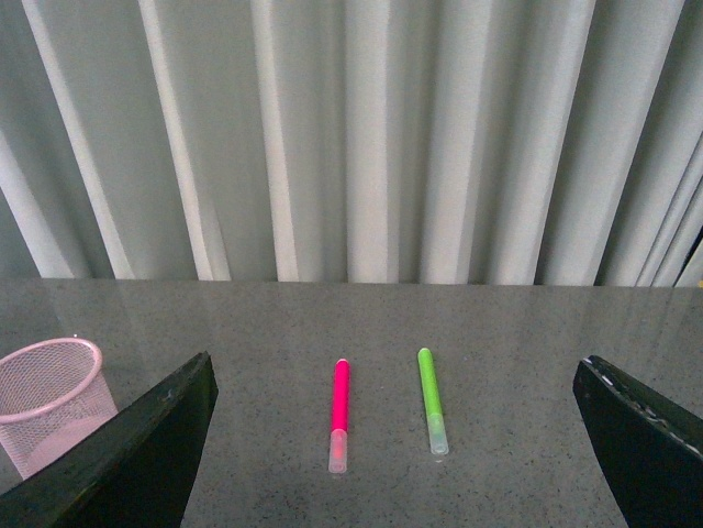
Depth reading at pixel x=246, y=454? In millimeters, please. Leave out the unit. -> 394
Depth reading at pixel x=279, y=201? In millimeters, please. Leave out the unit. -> 603
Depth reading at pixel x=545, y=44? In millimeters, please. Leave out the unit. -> 499
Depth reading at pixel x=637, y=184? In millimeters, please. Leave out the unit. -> 584
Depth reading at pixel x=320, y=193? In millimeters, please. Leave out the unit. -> 626
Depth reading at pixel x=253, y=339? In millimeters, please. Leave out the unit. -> 544
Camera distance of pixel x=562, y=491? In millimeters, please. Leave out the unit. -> 359
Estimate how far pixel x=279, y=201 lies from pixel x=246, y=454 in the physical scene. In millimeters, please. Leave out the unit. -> 334
